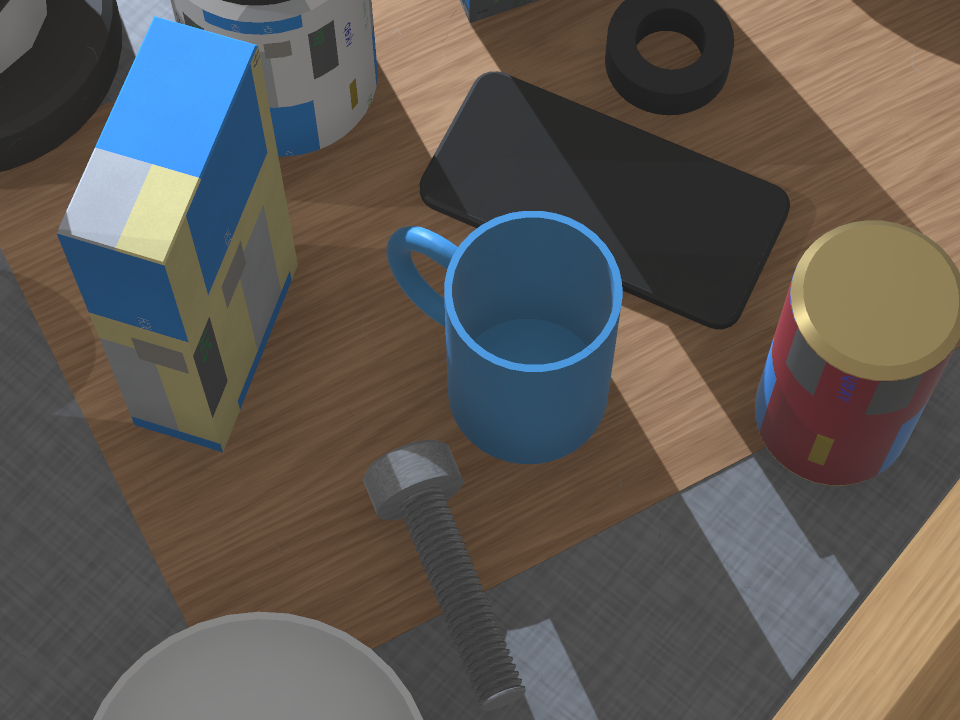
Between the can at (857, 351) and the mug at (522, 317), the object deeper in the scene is the mug.
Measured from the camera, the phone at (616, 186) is 93.7cm away.
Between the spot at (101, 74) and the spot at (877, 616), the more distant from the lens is the spot at (877, 616).
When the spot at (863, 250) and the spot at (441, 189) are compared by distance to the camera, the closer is the spot at (863, 250).
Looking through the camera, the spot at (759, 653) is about 86.3cm away.
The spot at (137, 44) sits 97.6cm from the camera.
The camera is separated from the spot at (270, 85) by 88.9cm.
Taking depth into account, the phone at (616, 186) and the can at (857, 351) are 18.9cm apart.
